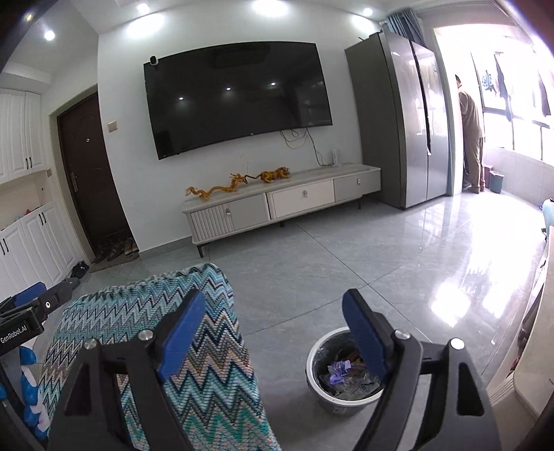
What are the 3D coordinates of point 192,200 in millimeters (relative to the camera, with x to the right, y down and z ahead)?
(-664, -274, 1632)

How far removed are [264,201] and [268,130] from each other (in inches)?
24.35

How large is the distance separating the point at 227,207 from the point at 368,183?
4.329 feet

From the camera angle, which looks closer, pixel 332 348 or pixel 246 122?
pixel 332 348

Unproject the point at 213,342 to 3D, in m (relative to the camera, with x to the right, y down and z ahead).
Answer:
(-0.111, 0.198, 0.340)

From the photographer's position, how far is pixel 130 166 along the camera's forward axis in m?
1.411

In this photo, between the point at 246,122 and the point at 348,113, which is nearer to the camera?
the point at 246,122

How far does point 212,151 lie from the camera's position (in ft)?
5.190

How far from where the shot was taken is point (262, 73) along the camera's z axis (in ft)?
4.598

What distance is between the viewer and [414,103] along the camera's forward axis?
4.344 feet

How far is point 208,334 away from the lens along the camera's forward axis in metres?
0.362

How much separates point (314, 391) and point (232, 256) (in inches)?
49.02

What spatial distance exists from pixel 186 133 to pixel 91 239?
1.942 metres

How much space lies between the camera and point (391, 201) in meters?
1.856

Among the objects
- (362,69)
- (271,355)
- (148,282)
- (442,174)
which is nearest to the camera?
(148,282)

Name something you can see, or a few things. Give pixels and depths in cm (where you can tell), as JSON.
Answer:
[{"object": "purple wrapper", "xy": [336, 369], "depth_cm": 47.9}, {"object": "standing person", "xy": [472, 135]}, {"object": "round white trash bin", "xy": [313, 379], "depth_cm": 42.4}, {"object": "low white TV cabinet", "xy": [277, 204], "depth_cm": 166.7}, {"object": "wall TV", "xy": [239, 97], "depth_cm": 143.5}, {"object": "grey fridge", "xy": [398, 121], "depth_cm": 141.1}]

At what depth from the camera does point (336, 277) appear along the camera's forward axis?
1154mm

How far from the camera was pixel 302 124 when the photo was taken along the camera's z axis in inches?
66.52
